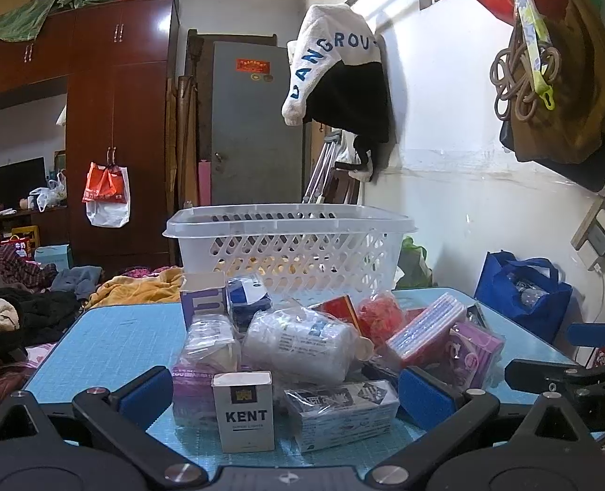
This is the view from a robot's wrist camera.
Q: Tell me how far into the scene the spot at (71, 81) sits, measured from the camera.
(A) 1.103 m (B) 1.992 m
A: (B) 1.992 m
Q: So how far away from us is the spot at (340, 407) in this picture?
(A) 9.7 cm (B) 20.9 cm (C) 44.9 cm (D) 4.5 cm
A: (B) 20.9 cm
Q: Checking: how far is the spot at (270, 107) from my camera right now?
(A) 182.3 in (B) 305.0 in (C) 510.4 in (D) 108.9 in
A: (D) 108.9 in
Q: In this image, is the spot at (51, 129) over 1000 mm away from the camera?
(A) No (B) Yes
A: (B) Yes
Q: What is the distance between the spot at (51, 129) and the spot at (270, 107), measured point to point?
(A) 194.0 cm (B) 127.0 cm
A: (A) 194.0 cm
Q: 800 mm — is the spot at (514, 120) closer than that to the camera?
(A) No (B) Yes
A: (B) Yes
